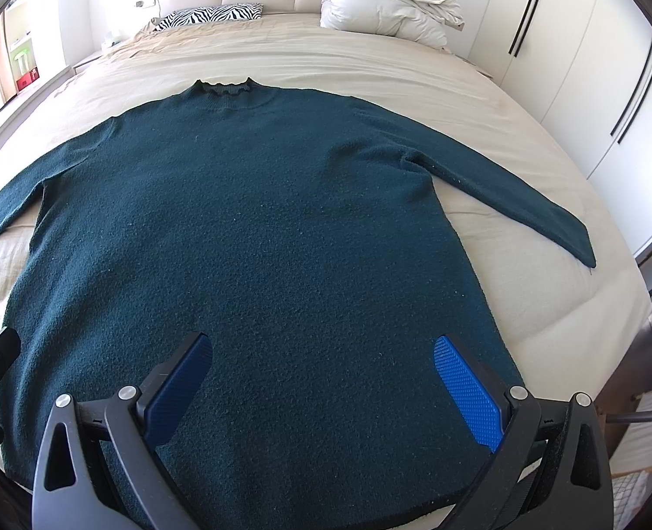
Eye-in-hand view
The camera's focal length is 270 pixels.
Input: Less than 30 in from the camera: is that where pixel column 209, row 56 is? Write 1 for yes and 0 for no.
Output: 1
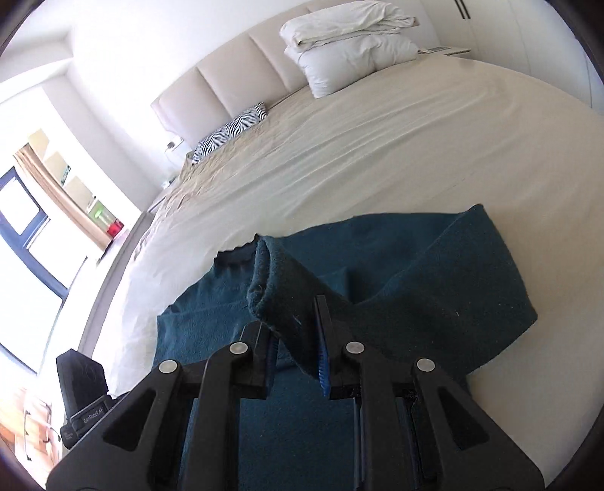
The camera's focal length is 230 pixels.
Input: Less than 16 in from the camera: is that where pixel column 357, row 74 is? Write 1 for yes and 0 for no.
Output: 0
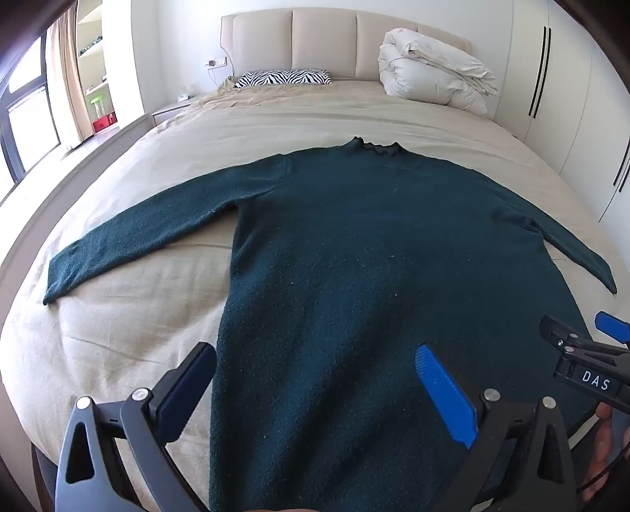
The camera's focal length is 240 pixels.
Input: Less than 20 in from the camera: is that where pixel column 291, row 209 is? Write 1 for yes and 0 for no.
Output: 1
